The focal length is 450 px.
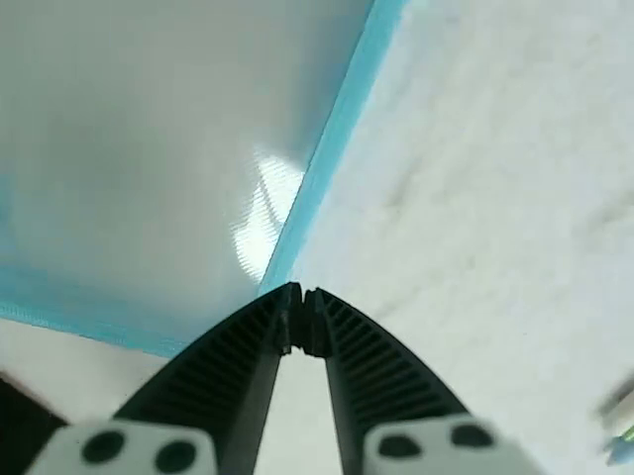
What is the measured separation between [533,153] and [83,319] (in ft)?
0.709

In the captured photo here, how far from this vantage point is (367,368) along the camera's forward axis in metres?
0.099

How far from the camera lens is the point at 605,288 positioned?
20.4 centimetres

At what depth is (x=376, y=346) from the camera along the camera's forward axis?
0.106 m

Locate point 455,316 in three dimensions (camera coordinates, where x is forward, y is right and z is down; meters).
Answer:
(0.215, 0.062, 0.038)

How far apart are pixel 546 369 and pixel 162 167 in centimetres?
20.9

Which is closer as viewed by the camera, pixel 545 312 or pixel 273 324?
pixel 273 324

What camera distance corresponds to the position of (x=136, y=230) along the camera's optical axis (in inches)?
7.83

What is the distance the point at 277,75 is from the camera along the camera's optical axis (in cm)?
16.4

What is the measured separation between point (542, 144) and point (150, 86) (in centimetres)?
15.0

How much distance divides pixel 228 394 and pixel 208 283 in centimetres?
12.4

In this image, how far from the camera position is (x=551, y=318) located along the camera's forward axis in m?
0.214

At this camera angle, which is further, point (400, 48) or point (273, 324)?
point (400, 48)

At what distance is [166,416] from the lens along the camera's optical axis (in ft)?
0.279

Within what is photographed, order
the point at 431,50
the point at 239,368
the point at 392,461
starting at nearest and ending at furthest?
the point at 392,461 → the point at 239,368 → the point at 431,50

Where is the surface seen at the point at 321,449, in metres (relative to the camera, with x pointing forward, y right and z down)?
(0.265, -0.003, 0.125)

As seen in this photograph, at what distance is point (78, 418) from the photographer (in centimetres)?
25.8

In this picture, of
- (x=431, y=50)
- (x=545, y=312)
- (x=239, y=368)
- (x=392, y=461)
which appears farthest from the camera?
(x=545, y=312)

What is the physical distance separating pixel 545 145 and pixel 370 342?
0.115 m

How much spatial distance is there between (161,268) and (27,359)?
0.104m

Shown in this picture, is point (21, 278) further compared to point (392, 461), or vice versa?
point (21, 278)

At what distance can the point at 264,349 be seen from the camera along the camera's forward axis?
0.356 feet

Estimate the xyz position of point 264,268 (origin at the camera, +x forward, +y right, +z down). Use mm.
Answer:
(206, -28, 14)
